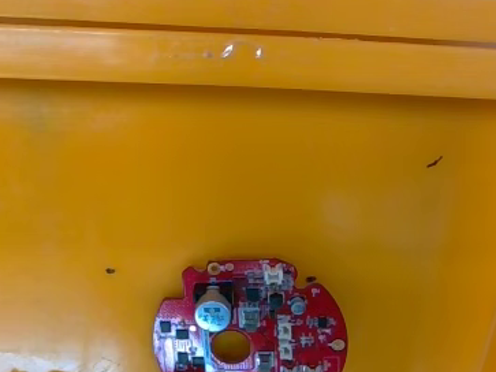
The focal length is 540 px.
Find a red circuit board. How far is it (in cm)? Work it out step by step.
Position in the image: (308, 343)
Endpoints: (153, 343), (346, 343)
Size in the image = 346 - 153 = 193 px
Actual size ≈ 9.1 cm
Depth = focal length · actual size / size in the image = 540 · 9.1 / 193 = 25.5 cm
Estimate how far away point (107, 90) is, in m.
0.22
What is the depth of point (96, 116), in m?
0.22
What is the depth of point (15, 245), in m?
0.24
